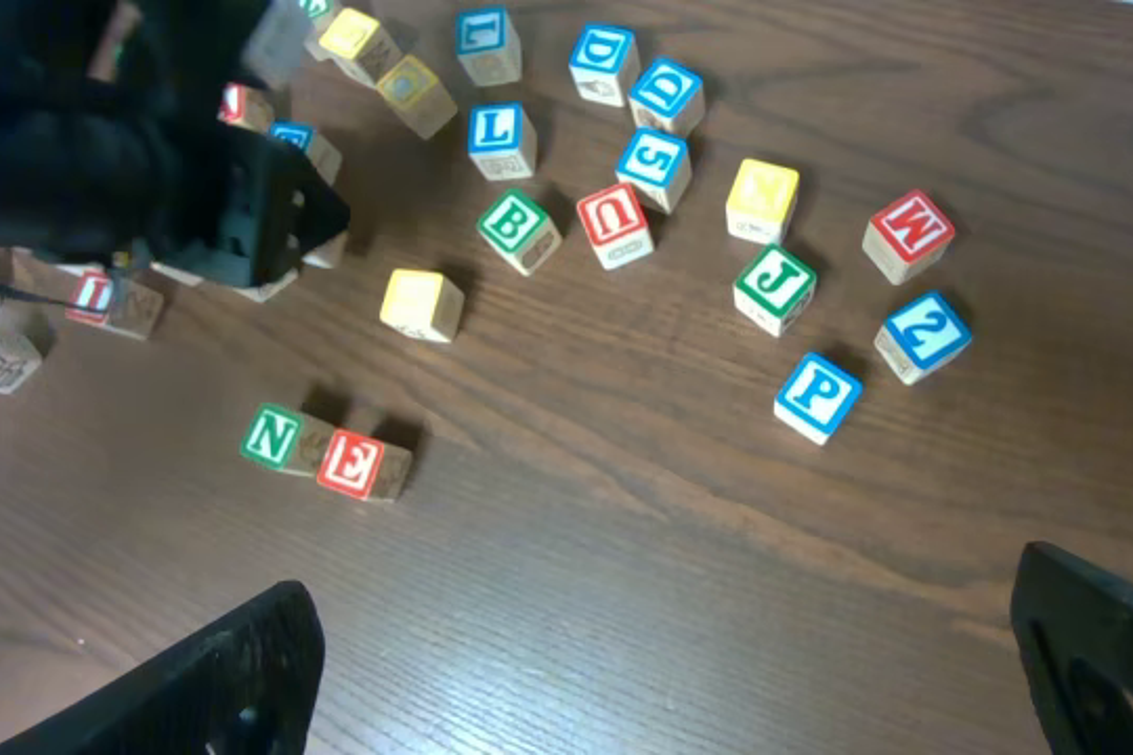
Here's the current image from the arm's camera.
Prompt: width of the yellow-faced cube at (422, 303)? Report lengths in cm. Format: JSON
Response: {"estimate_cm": 3.9}

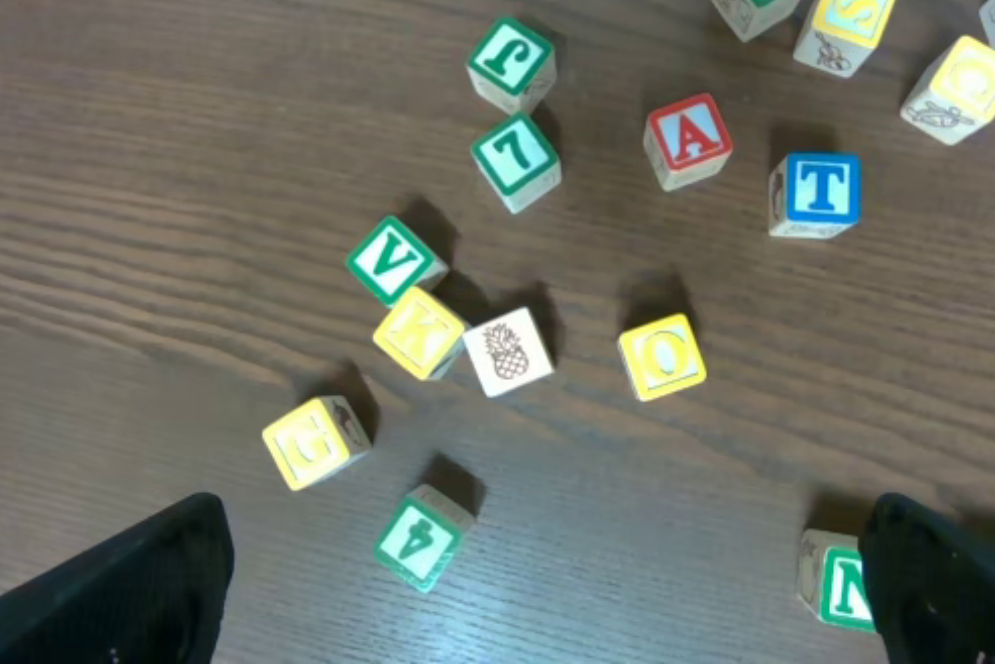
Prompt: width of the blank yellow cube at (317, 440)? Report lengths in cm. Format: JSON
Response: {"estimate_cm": 3.7}

